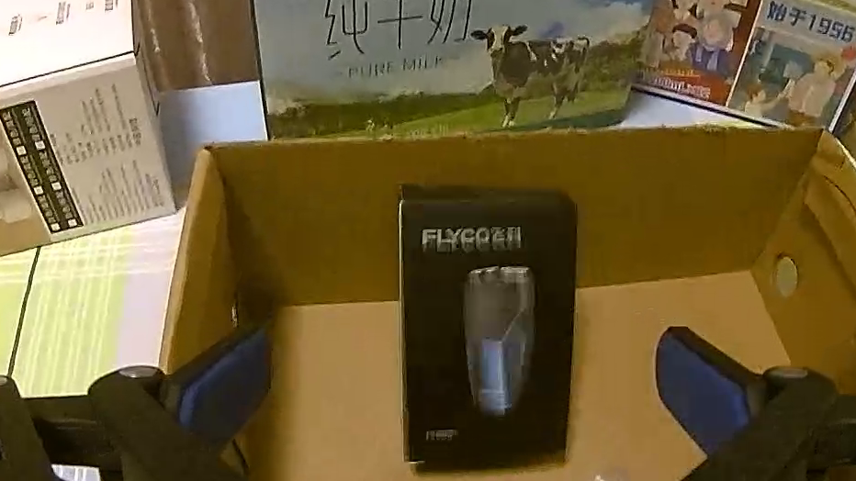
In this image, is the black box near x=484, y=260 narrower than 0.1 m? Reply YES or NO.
YES

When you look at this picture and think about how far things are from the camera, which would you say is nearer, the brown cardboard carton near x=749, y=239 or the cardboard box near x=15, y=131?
the cardboard box

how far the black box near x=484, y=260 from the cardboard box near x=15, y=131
0.279 m

